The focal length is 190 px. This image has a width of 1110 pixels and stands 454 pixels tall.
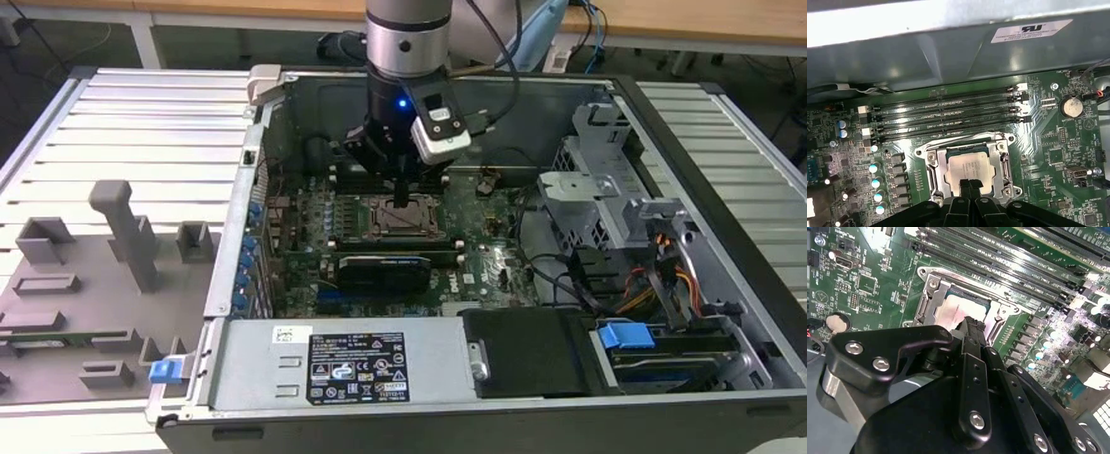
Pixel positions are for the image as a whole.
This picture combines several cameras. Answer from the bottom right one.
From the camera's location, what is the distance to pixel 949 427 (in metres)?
0.06

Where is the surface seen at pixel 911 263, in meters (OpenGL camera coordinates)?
(-0.041, 0.066, -0.163)

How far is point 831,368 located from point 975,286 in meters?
0.13

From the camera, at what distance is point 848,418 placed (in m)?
0.07

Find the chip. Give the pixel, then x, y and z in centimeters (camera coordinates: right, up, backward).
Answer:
(949, 309), at (-0.7, 2.8, -17.4)

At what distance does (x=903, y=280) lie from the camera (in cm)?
17.0

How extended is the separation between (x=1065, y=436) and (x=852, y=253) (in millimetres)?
196

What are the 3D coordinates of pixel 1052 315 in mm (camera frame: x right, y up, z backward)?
(93, 24, -183)

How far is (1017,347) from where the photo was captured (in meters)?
0.19

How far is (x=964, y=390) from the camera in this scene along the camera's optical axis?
0.07 m

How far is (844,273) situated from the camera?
16.8cm

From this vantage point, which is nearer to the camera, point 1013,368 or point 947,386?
point 947,386

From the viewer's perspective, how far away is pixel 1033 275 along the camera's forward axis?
164 mm

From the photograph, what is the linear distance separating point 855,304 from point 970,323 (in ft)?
0.39

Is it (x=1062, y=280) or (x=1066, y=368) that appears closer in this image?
(x=1062, y=280)

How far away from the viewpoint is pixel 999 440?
0.07 m

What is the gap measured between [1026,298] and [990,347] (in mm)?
74

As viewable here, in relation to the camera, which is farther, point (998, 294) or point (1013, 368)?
point (998, 294)
